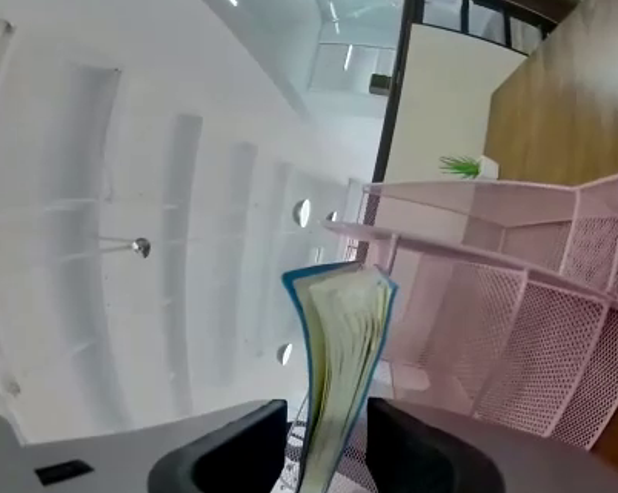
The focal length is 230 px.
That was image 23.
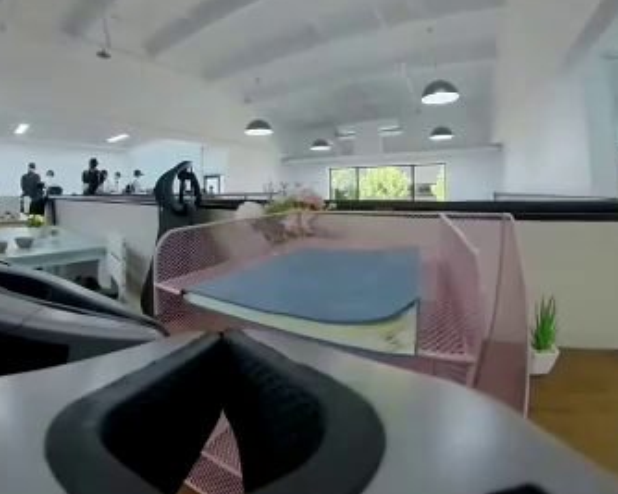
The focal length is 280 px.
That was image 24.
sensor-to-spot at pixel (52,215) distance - 188.2 cm
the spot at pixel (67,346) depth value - 7.8 cm
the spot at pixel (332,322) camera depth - 16.9 cm
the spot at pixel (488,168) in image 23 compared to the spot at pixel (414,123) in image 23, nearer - The spot at pixel (488,168) in image 23
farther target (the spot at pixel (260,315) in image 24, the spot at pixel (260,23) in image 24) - The spot at pixel (260,23) in image 24
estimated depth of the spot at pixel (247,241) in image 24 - 34.8 cm
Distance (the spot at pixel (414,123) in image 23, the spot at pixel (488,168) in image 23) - 26.9 cm
